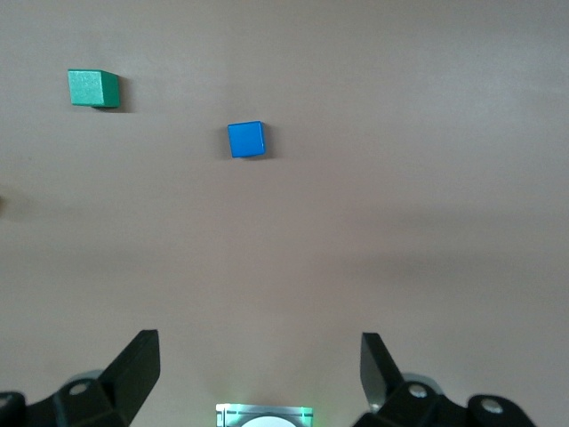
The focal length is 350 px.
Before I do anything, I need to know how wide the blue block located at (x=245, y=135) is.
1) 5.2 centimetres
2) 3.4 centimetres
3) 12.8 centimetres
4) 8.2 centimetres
1)
